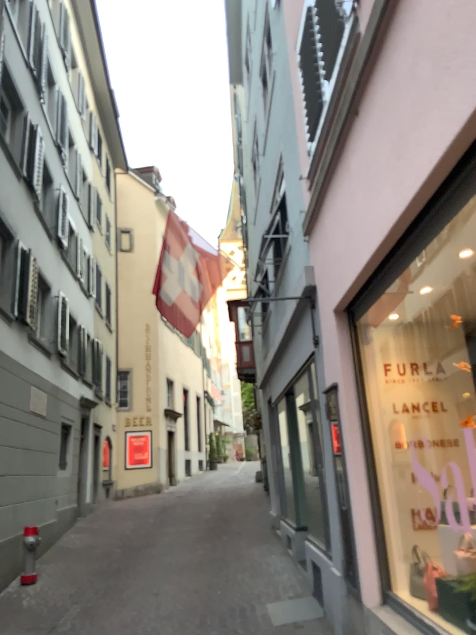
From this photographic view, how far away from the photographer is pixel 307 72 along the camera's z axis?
4109mm

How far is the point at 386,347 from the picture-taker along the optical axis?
4172 mm

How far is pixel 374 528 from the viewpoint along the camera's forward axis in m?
3.74

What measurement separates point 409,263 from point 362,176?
651 millimetres

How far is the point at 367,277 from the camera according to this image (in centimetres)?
344

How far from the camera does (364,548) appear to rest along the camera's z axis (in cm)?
369

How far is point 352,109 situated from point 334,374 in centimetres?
199

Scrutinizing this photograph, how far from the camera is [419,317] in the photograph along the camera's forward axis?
159 inches

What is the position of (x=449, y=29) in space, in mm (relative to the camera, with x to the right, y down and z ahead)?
(798, -1087, 1978)

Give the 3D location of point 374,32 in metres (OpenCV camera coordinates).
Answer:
(0.72, -1.51, 2.77)

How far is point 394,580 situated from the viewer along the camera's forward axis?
3.70 m

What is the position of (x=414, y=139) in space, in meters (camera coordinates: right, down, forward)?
(0.80, -0.81, 2.37)

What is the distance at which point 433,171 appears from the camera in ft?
7.22

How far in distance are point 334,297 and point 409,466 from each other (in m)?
1.37

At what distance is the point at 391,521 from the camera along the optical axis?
3.82 meters
